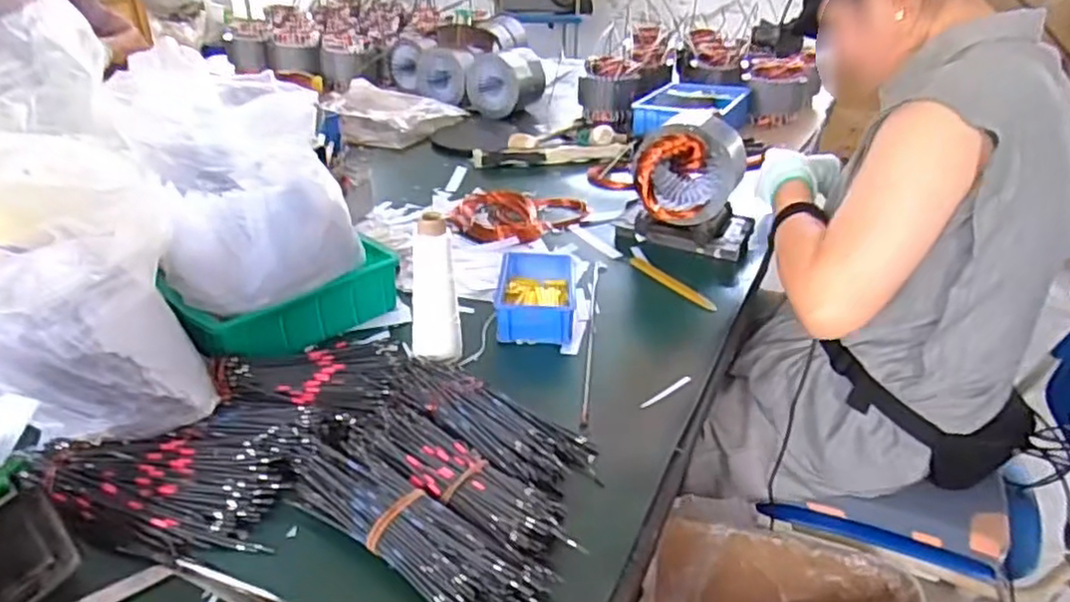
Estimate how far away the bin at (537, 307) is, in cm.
88.1
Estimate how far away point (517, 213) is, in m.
1.130
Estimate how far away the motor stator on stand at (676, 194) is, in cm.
103.0
